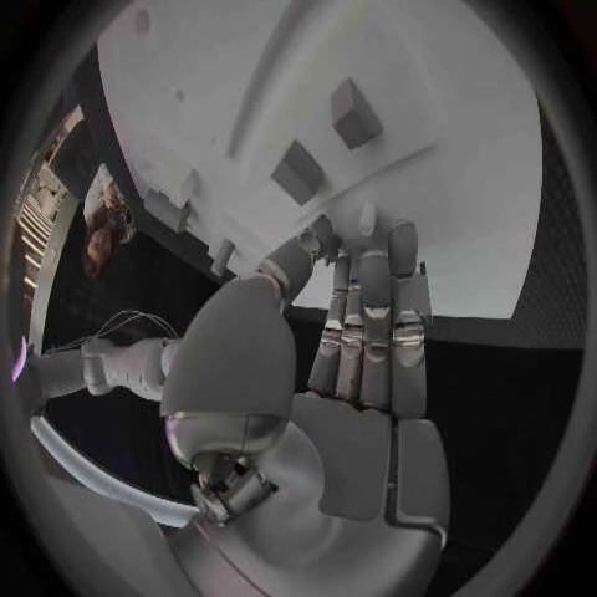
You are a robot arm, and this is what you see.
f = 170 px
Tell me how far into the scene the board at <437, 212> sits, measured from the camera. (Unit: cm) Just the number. 7.5
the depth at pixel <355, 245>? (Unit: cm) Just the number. 13.4
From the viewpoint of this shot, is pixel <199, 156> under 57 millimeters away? No
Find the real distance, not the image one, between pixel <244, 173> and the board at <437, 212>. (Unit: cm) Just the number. 13.1
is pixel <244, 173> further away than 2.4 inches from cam Yes
